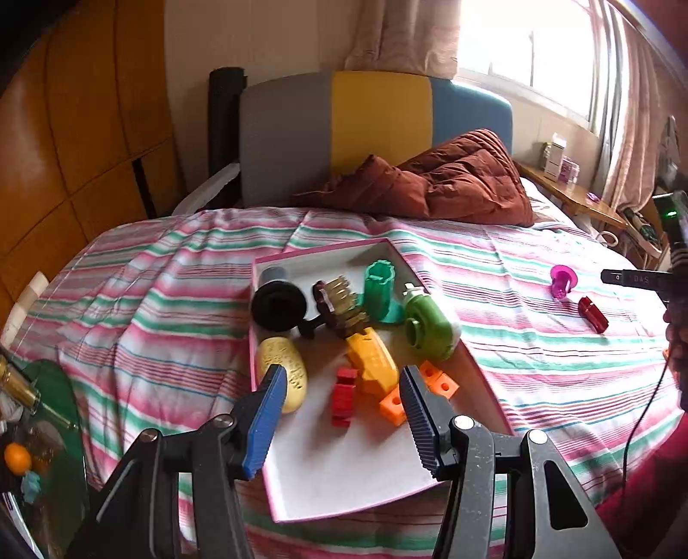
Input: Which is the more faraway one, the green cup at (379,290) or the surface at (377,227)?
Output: The surface at (377,227) is deeper.
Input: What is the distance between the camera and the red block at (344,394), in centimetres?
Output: It's about 19.6 centimetres away.
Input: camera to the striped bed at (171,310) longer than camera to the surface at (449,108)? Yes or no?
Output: no
